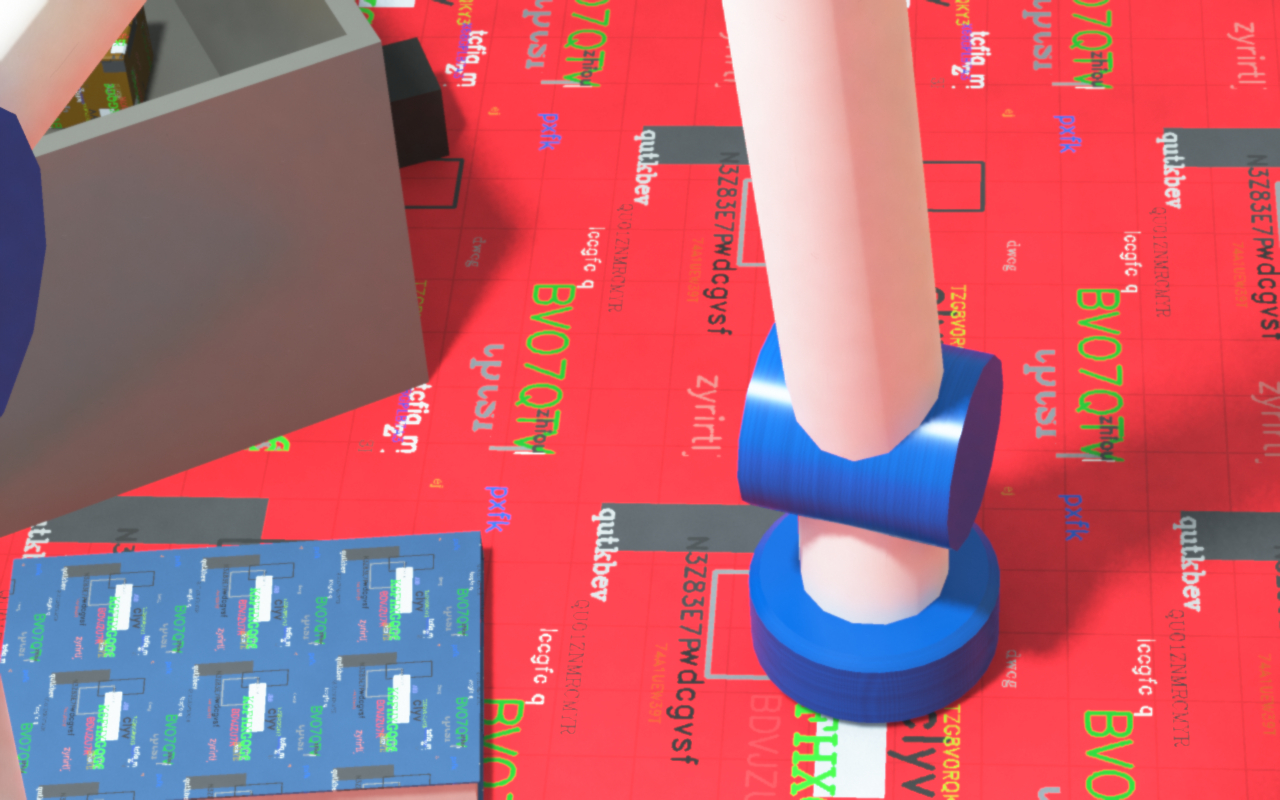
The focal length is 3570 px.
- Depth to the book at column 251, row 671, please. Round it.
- Looks like 126 centimeters.
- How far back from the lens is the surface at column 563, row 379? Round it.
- 137 centimeters from the camera.
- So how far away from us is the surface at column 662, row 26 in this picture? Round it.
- 152 centimeters.
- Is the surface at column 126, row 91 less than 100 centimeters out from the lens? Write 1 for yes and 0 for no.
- 0
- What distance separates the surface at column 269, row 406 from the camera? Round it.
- Roughly 135 centimeters from the viewpoint.
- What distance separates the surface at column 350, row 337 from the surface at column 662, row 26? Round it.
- Approximately 25 centimeters.
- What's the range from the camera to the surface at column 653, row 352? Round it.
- The camera is 138 centimeters from the surface at column 653, row 352.
